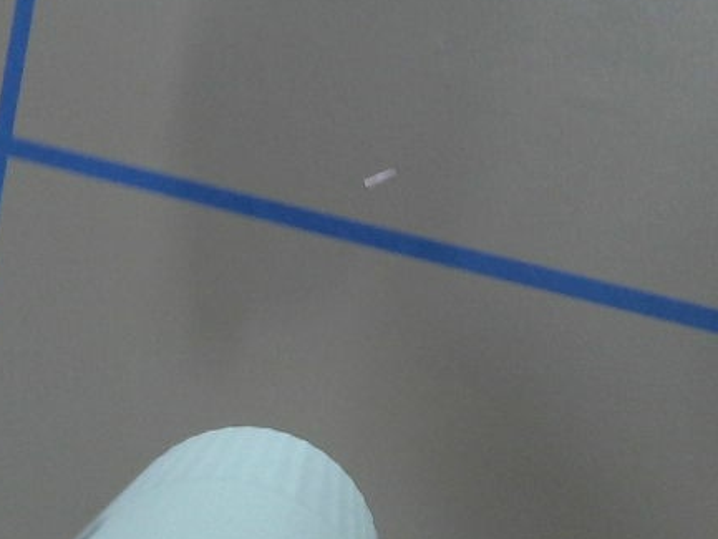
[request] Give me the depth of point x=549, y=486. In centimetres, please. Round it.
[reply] 34 centimetres
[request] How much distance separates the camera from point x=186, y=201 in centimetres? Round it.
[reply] 36 centimetres
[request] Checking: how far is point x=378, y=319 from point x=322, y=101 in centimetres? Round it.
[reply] 10 centimetres
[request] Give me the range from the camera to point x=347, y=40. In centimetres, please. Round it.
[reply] 35 centimetres
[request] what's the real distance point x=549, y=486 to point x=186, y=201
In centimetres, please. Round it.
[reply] 21 centimetres
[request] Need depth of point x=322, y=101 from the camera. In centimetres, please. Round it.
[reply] 35 centimetres
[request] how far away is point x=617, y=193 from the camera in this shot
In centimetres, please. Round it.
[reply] 33 centimetres
